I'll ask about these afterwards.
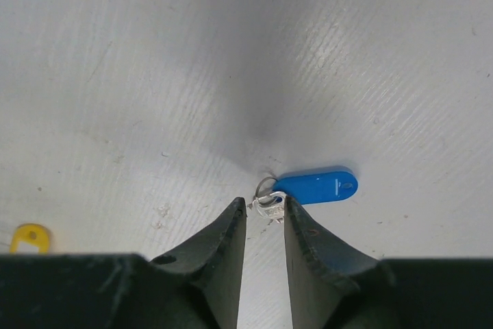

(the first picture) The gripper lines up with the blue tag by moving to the right.
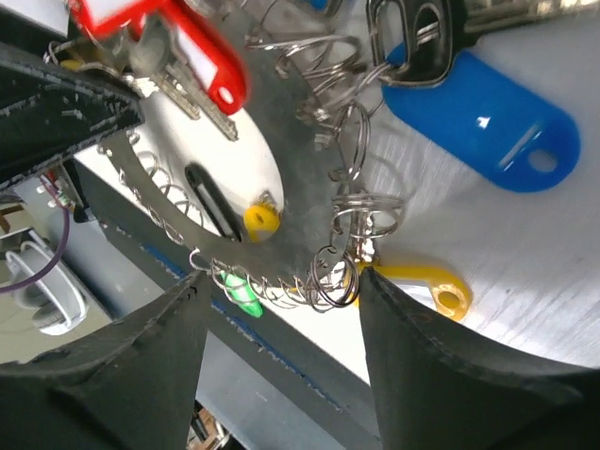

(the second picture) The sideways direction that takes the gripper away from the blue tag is left.
